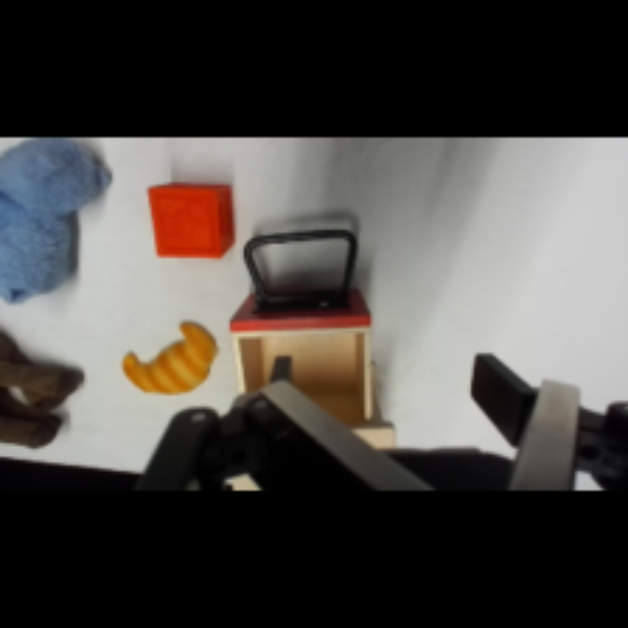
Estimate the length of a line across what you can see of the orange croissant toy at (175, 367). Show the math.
Real size ≈ 5.4 cm
Edges: (165, 350), (189, 391)
Size in the image = √((189 - 165)² + (391 - 350)²) = 48 px
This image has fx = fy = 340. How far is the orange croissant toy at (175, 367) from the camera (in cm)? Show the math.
Depth = focal length × real size / size in the image = 340 × 5.4 / 48 = 38.3 cm
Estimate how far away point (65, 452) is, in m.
0.45
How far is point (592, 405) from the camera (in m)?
0.42
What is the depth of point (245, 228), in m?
0.33
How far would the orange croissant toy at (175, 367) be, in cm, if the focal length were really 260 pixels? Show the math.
Depth = focal length × real size / size in the image = 260 × 5.4 / 48 = 29.2 cm
